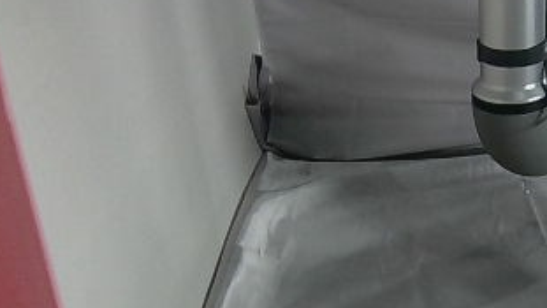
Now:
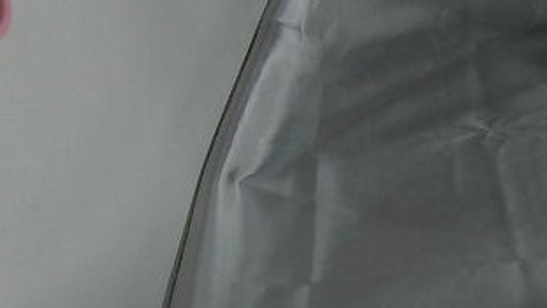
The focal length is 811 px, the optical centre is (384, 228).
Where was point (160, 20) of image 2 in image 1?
[138, 259]
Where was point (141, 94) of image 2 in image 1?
out of view
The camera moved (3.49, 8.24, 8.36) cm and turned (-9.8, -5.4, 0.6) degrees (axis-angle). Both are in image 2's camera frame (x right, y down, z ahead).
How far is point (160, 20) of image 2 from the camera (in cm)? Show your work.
Same point in image 1: (138, 259)
Lens distortion: small
With the camera's turn undone = (138, 259) rotated by (9.8, 5.4, -0.6) degrees = (218, 123)
Parallax in y = 123 - 20 = 103 px
Pixels from centre = 123 - 228 = -105 px
Depth = (focal length · move down - pixels from centre · move ahead) / parallax = (811 · 8.24 - (-105) · 8.36) / 103 = (6682.64 - (-877.8)) / 103 = 7560.44 / 103 = 73.4 cm
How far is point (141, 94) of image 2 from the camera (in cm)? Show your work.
Same point in image 1: out of view, so can't triangulate
Depth ≈ 68.9 cm
